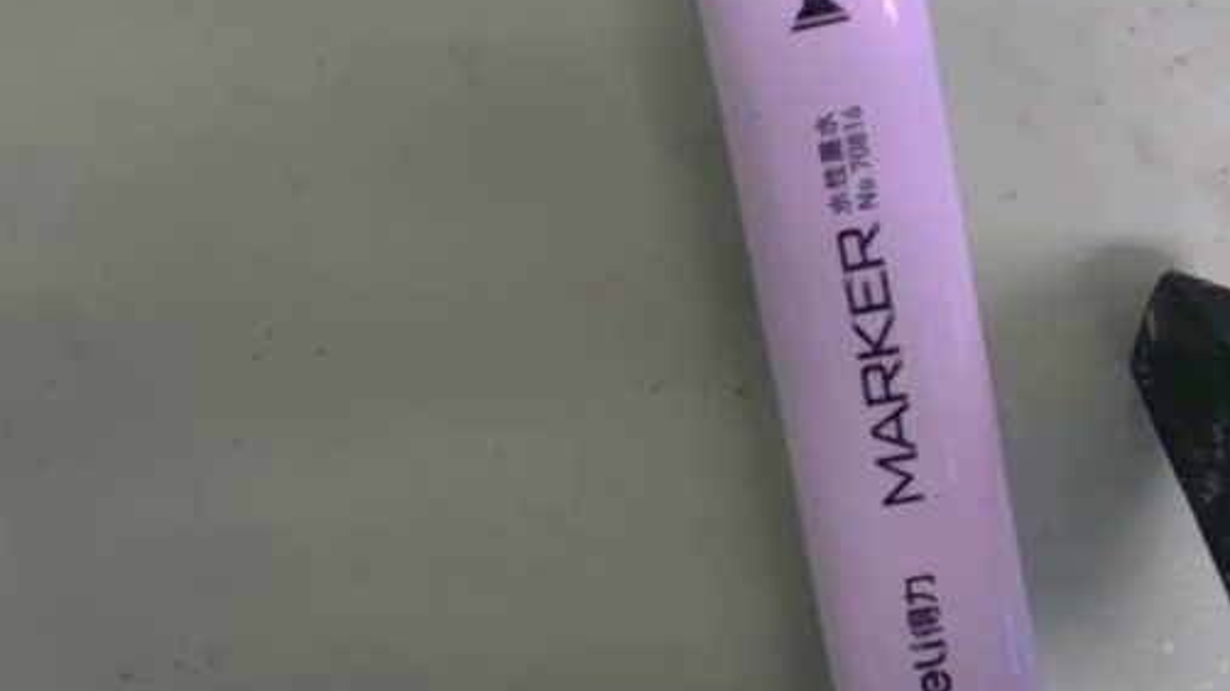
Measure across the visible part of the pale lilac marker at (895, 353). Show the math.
Physical size ~ 1.6 cm
Edge pixels: (770, 374), (982, 339)
Apparent size = sqrt((982 - 770)**2 + (374 - 339)**2) = 215 px
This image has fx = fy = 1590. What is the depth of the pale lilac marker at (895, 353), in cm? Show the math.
Depth = focal length * physical size / apparent size = 1590 * 1.6 / 215 = 11.8 cm
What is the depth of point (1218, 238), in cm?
12.7
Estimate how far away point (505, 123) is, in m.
0.131
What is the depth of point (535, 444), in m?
0.135
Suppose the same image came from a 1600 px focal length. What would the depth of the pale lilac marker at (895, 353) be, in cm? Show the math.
Depth = focal length * physical size / apparent size = 1600 * 1.6 / 215 = 11.9 cm
